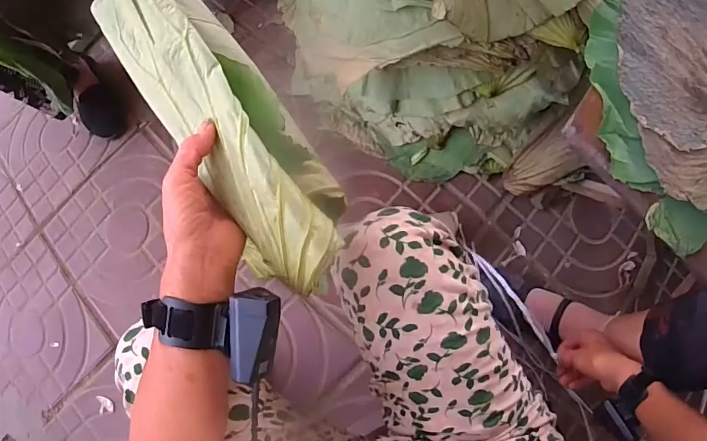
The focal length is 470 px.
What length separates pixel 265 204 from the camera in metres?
0.325

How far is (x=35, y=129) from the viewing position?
88.7 cm

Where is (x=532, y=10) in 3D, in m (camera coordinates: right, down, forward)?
(0.236, -0.267, 0.532)

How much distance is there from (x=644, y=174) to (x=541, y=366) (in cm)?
40.7

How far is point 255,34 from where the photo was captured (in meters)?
0.958

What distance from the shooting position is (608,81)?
20.40 inches

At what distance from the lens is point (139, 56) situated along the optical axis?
0.366 meters

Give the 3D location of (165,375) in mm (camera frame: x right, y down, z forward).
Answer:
(-137, 118, 316)

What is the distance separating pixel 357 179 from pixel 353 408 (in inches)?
15.68

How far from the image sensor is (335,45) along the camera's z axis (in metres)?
0.624

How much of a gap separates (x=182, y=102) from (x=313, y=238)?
0.159 meters

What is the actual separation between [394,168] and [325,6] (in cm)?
33.6

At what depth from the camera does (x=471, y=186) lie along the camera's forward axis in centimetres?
84.6

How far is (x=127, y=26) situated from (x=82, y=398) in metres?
0.688

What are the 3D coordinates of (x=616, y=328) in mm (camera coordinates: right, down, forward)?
(355, 150, 551)

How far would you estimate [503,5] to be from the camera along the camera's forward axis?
1.691ft

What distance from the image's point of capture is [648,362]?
0.459 metres
